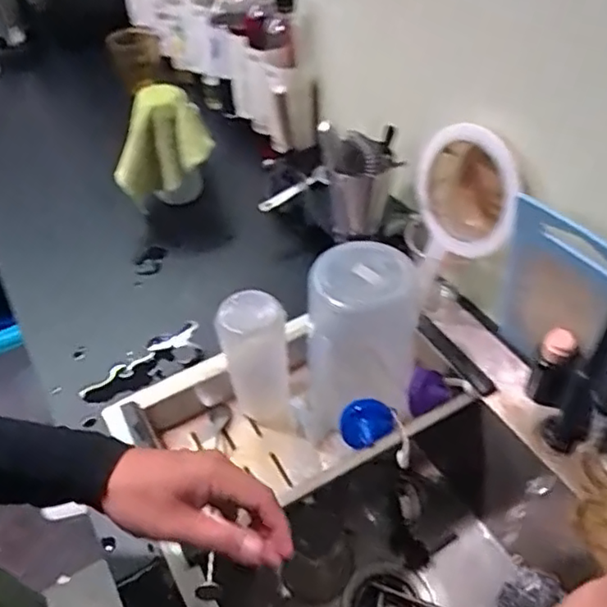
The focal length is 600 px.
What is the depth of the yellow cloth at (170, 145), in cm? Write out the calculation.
Edge pixels: (165, 83), (166, 202)
Real span ≈ 17.2 cm
Span in pixels = √((166 − 165)² + (202 − 83)²) = 119 px
Depth = focal length × real span ÷ span in pixels = 600 × 17.2 ÷ 119 = 86.7 cm
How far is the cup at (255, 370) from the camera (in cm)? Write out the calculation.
Edge pixels: (250, 289), (264, 426)
Real span ≈ 15.3 cm
Span in pixels = √((264 − 250)² + (426 − 289)²) = 138 px
Depth = focal length × real span ÷ span in pixels = 600 × 15.3 ÷ 138 = 66.5 cm
